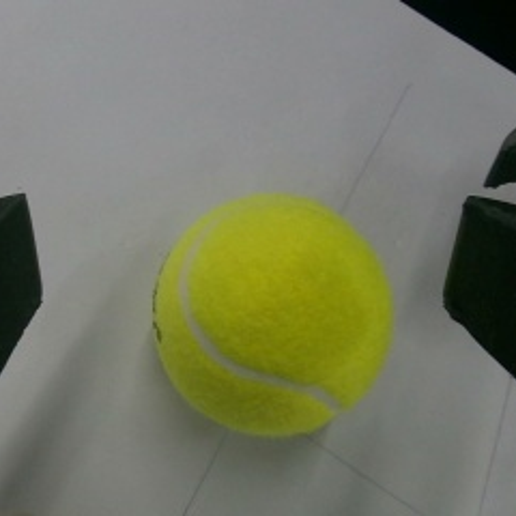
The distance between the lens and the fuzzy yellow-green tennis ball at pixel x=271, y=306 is 10.4 cm.
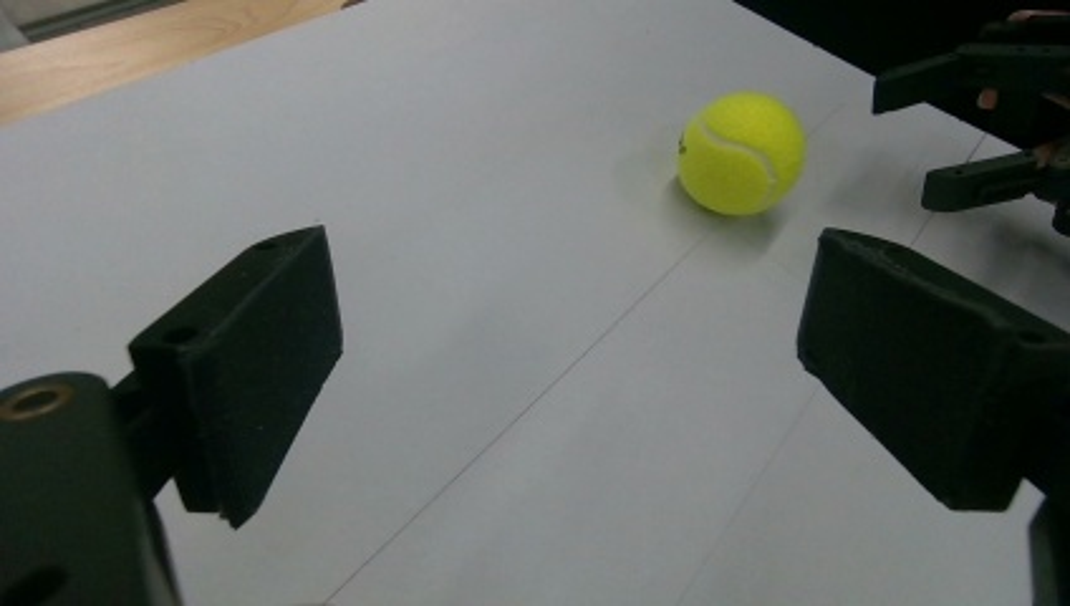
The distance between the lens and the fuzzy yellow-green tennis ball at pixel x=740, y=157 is 27.7 cm.
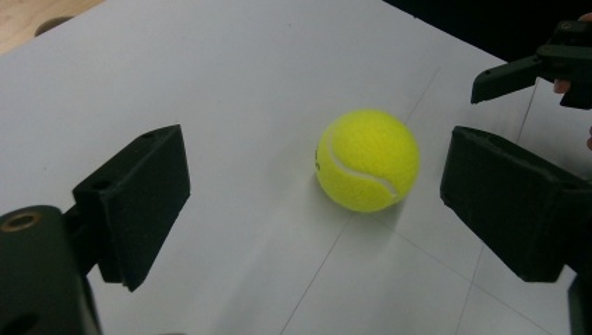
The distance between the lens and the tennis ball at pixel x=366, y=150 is 17.2 cm.
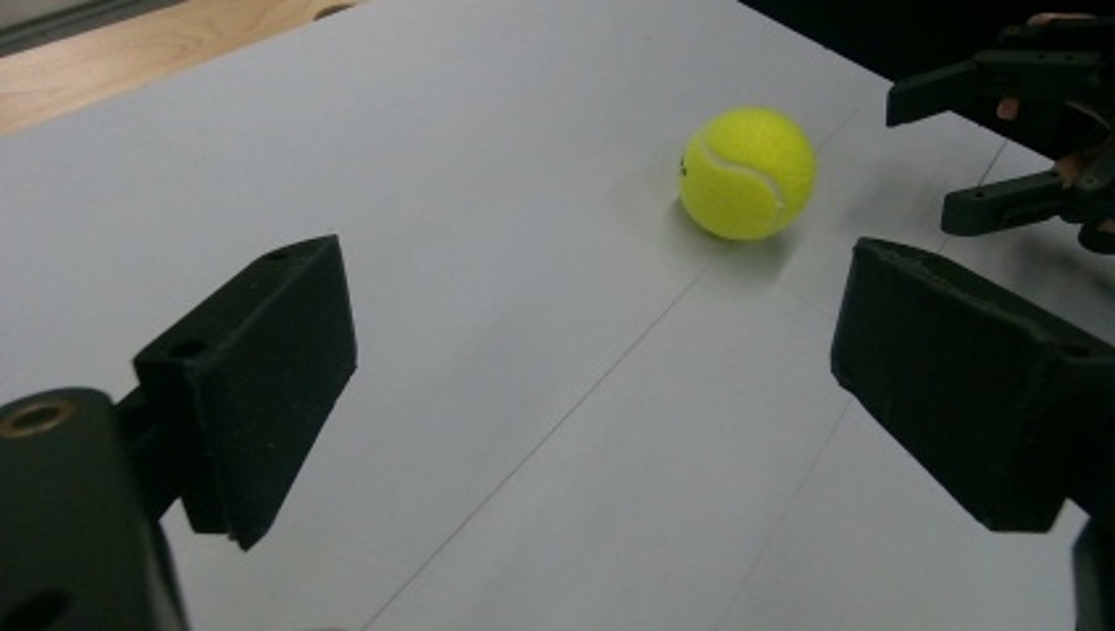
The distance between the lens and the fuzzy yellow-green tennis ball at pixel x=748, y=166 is 26.5 cm.
